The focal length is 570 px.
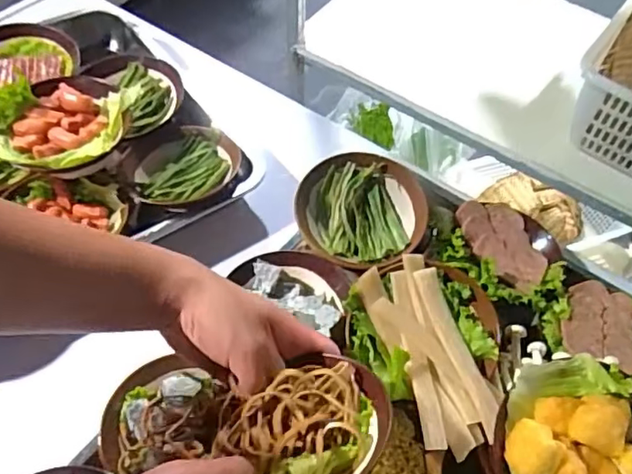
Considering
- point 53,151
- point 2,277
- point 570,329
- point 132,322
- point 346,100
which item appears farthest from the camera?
point 346,100

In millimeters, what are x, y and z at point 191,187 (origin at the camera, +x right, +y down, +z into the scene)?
(-137, -53, 650)

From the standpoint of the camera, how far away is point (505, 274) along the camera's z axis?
573 millimetres

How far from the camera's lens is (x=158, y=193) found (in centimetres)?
63.1

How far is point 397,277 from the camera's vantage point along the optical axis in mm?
504

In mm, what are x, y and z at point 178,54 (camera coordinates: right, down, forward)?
(-196, -260, 860)

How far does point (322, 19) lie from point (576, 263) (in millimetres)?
819

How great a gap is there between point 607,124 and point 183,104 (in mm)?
638

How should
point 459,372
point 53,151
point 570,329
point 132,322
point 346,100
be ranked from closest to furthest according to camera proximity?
point 132,322 < point 459,372 < point 570,329 < point 53,151 < point 346,100

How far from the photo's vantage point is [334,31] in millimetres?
1266

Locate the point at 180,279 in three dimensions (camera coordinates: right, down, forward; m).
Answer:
(-0.096, 0.031, 0.414)

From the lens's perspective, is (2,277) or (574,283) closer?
(2,277)

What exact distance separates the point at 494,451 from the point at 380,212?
0.892 feet

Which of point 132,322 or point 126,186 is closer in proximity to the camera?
point 132,322

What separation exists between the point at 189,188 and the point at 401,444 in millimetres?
362

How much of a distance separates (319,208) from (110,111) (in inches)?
9.98

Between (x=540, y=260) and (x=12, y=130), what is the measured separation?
0.574m

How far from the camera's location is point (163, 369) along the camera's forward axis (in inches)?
20.22

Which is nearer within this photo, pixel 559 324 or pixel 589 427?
pixel 589 427

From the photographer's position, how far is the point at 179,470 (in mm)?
316

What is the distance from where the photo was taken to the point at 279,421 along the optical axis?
0.391 metres

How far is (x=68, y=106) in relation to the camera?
64.8 centimetres

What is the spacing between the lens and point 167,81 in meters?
0.738
